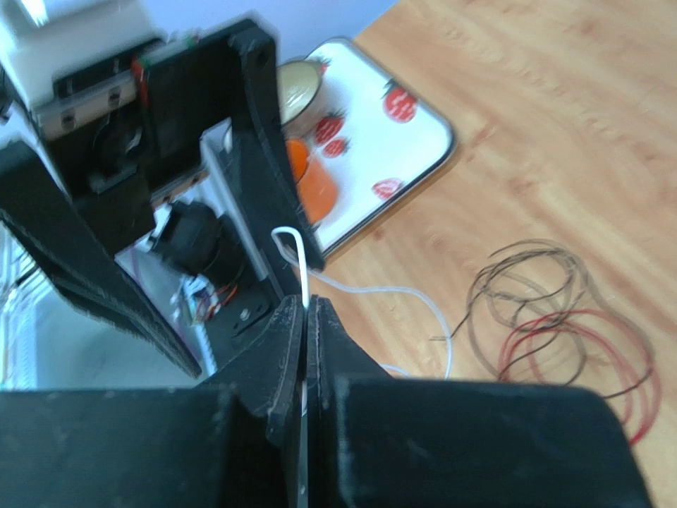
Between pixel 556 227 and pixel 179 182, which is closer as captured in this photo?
pixel 179 182

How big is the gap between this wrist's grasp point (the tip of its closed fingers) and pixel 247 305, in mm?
468

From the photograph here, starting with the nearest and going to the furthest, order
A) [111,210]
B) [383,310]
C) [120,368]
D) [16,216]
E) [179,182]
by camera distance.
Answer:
[16,216] < [111,210] < [179,182] < [383,310] < [120,368]

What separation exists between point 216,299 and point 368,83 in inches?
15.35

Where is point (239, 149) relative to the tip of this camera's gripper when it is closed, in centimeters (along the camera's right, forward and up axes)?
(-3.8, 7.7, 6.9)

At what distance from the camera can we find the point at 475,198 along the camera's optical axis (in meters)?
0.53

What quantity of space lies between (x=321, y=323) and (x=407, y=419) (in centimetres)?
8.1

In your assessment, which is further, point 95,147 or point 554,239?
point 554,239

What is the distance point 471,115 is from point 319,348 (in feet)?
1.81

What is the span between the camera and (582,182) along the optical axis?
486mm

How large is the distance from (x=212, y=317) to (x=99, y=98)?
484 millimetres

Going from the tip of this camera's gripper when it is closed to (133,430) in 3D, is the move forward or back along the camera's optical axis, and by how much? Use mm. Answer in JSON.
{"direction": "back", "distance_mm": 118}

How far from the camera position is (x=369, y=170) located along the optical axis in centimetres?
61.4

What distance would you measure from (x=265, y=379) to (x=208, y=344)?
1.839 feet

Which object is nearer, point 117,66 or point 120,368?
point 117,66

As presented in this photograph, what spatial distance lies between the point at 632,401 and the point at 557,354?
6.4cm

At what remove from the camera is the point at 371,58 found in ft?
2.34

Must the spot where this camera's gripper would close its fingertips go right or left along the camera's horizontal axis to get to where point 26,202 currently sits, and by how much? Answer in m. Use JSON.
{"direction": "left", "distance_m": 0.093}

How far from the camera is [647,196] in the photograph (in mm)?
454

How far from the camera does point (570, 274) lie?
453 mm

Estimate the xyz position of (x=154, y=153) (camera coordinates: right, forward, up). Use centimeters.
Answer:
(-8.4, 20.2, 4.6)

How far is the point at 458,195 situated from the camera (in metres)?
0.54

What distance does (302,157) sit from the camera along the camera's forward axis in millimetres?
554

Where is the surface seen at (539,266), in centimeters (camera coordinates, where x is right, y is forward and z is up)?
(19.9, 46.9, -1.2)

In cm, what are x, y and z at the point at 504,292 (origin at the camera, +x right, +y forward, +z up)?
(16.7, 47.2, -3.9)

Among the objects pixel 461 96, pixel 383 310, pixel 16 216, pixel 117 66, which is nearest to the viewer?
pixel 16 216

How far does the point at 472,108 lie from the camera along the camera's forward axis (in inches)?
23.12
